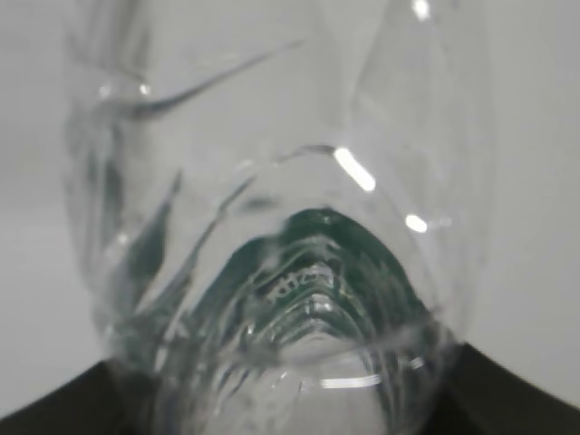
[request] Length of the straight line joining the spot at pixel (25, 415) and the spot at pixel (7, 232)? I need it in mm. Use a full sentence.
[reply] From the spot at pixel (25, 415) to the spot at pixel (7, 232) it is 245mm.
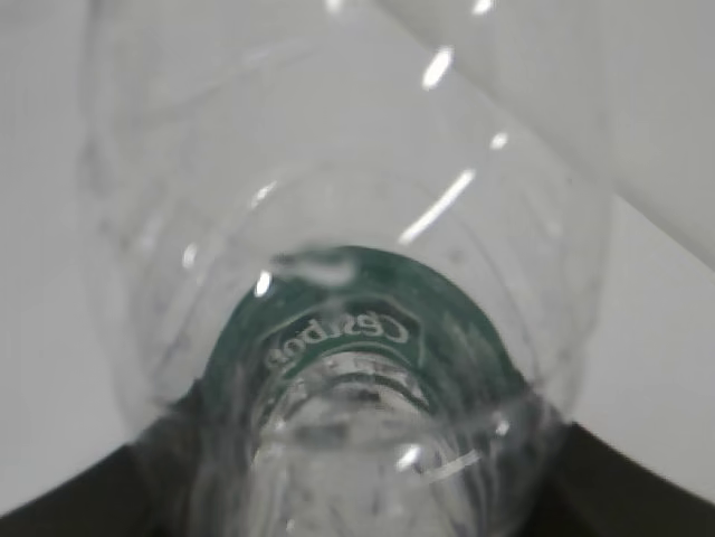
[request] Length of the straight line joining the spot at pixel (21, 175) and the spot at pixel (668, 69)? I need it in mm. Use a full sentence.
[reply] From the spot at pixel (21, 175) to the spot at pixel (668, 69) it is 394mm.
